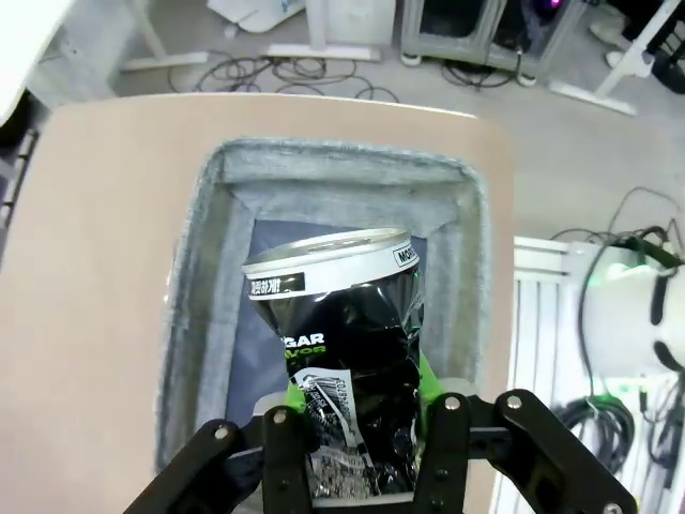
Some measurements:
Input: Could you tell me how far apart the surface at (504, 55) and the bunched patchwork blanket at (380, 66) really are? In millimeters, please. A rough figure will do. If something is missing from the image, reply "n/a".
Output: n/a
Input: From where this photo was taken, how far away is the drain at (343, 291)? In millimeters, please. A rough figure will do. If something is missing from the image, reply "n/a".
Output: n/a
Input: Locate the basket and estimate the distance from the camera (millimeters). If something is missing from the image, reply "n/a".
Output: (204, 268), 307 millimeters
